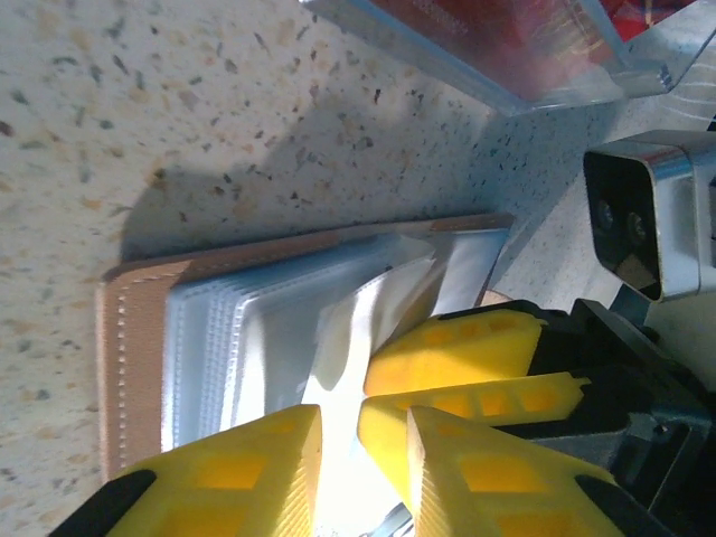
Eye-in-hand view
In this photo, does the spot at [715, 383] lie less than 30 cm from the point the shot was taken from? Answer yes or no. yes
